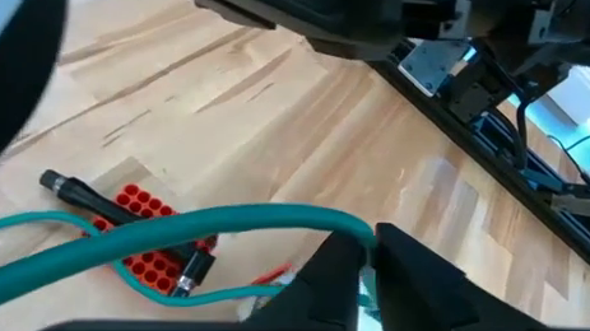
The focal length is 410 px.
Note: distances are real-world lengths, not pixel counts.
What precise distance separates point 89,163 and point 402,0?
0.796 feet

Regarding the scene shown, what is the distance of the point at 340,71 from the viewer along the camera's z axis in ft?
1.434

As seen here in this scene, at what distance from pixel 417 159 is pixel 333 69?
0.422ft

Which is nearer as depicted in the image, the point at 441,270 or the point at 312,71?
the point at 441,270

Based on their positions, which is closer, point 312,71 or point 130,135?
point 130,135

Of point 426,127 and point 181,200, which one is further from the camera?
point 426,127

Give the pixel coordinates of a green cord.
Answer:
(344,228)

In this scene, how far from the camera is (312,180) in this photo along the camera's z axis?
338 mm

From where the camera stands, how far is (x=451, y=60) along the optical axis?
50.9 centimetres

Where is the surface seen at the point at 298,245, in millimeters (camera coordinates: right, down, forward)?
(3, 58, 298)

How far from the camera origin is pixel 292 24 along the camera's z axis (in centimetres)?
8.3

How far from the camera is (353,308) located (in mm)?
65

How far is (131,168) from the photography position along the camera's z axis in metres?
0.275

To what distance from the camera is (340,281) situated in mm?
70

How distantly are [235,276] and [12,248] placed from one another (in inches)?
4.78

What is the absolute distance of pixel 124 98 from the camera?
11.82 inches

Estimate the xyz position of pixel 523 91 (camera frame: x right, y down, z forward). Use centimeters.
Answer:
(23.0, -7.5, 40.5)

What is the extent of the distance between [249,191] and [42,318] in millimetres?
145
